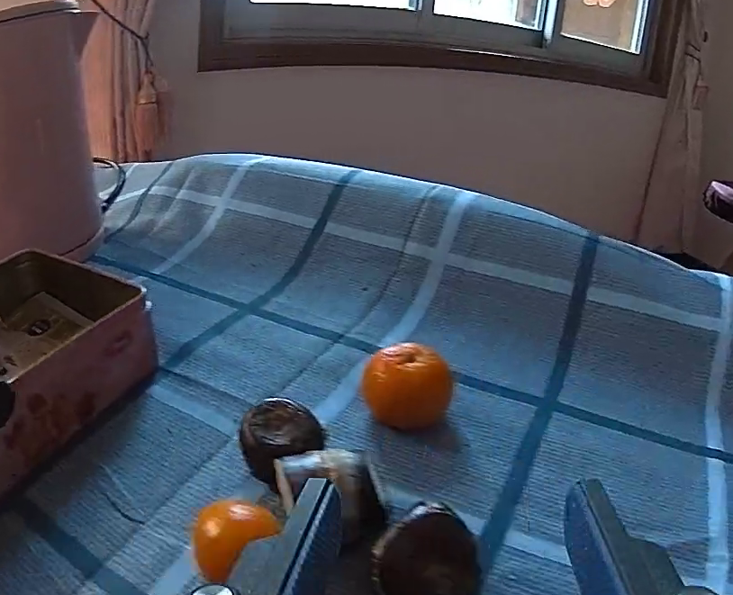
Input: How far is the point at (587, 280) located from the point at (175, 133)?
A: 106 centimeters B: 495 centimeters C: 229 centimeters D: 49 centimeters
Output: A
Input: How much farther off is the point at (687, 176) than the point at (396, 421)?
A: 298 centimeters B: 175 centimeters
Output: B
Input: Am I right that the point at (587, 280) is closer to the camera than the point at (557, 446), or not?
A: No B: Yes
Output: A
Input: Please tell me the depth of the point at (175, 133) as seen from the camera.
A: 55 centimeters B: 247 centimeters C: 116 centimeters
Output: C
